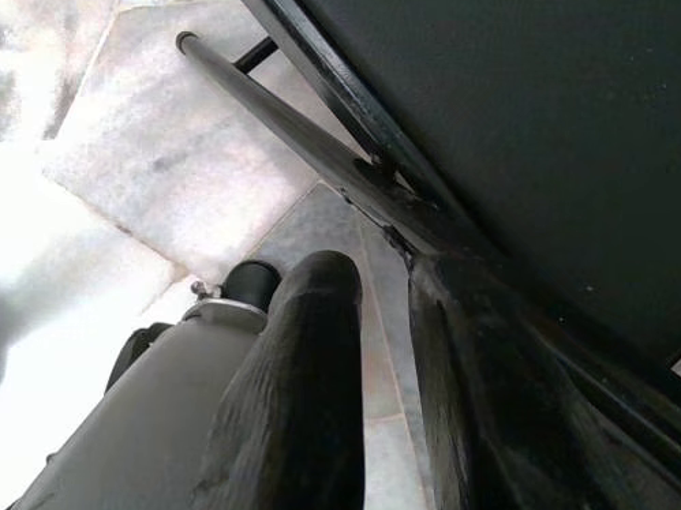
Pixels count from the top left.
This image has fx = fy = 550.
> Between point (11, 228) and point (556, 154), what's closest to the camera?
point (556, 154)
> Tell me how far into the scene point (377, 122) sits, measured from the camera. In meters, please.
0.239 m
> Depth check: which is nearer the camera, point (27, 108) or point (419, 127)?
point (419, 127)
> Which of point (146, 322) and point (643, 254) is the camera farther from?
point (146, 322)
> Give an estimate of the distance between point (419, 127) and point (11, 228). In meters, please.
0.562 m
